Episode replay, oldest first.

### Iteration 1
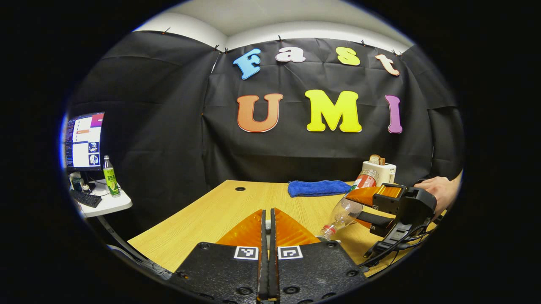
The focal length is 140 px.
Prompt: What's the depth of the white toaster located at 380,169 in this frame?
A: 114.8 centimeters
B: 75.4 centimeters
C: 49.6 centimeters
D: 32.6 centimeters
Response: C

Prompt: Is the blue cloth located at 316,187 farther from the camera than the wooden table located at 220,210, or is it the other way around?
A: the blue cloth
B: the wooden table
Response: A

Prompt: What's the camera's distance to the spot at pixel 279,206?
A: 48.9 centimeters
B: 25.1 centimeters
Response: A


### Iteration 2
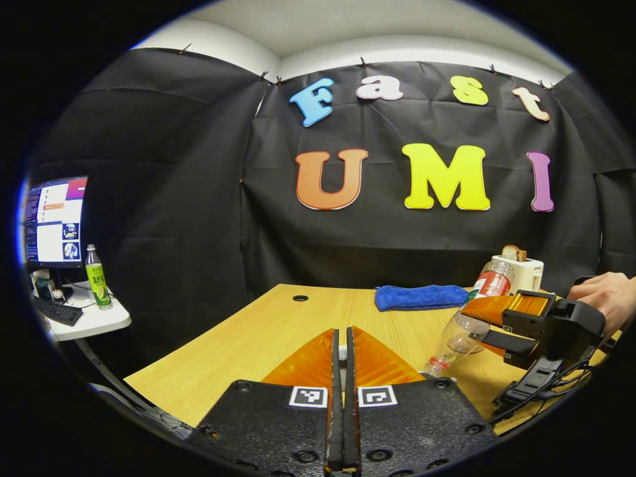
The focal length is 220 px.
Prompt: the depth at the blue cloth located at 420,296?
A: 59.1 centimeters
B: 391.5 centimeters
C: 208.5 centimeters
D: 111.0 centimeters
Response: A

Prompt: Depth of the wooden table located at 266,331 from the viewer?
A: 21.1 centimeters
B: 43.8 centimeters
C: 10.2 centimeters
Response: B

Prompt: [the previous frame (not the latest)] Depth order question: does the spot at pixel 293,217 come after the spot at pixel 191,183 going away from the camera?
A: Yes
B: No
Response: B

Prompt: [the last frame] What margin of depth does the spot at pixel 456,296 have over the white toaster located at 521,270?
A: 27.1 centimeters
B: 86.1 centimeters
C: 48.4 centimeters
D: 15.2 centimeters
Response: D

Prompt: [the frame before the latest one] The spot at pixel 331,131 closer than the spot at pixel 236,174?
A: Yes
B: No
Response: A

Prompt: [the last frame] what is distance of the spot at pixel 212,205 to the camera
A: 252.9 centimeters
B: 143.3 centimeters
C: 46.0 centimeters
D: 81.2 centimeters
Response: D

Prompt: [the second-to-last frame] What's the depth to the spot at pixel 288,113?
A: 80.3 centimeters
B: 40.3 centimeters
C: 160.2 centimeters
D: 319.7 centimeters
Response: A

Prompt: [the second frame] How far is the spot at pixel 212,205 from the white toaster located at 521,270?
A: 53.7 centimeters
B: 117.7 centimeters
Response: B

